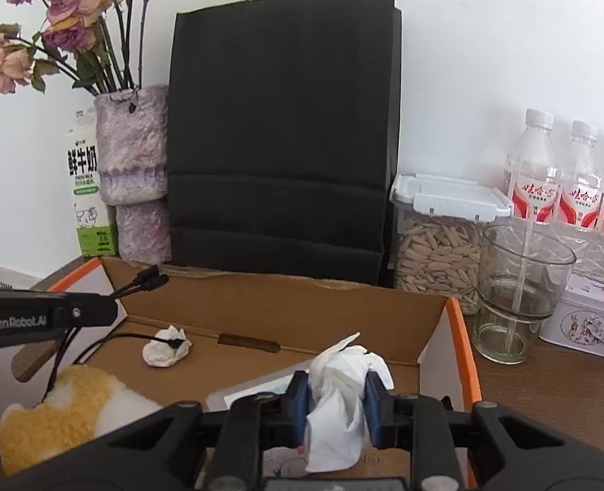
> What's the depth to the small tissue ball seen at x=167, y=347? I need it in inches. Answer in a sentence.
The distance between the lens and the small tissue ball seen at x=167, y=347 is 11.1 in.
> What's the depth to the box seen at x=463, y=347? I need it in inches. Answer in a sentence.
The distance between the lens and the box seen at x=463, y=347 is 7.4 in.
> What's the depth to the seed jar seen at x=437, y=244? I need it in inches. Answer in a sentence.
The distance between the lens and the seed jar seen at x=437, y=244 is 12.9 in.
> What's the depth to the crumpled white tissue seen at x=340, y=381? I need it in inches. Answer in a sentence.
The distance between the lens and the crumpled white tissue seen at x=340, y=381 is 4.5 in.
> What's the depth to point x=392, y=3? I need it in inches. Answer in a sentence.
The distance between the lens and point x=392, y=3 is 10.1 in.
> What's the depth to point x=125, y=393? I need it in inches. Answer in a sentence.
The distance between the lens and point x=125, y=393 is 7.3 in.
